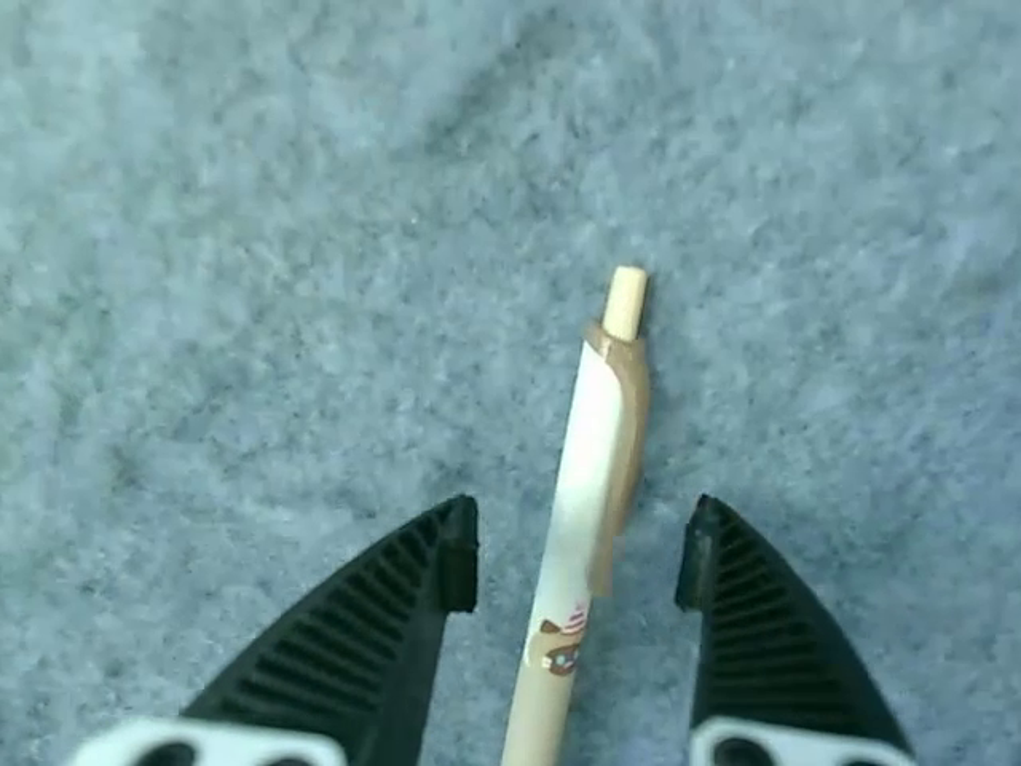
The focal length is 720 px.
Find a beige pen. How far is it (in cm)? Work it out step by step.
Pixel: (581, 509)
Edge pixels: (550, 512), (622, 526)
Size in pixels = √((622 - 550)² + (526 - 512)²) = 73 px
Actual size ≈ 1.4 cm
Depth = focal length · actual size / size in pixels = 720 · 1.4 / 73 = 13.8 cm
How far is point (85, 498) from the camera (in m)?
0.143
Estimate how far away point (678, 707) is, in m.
0.155
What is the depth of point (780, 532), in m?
0.137
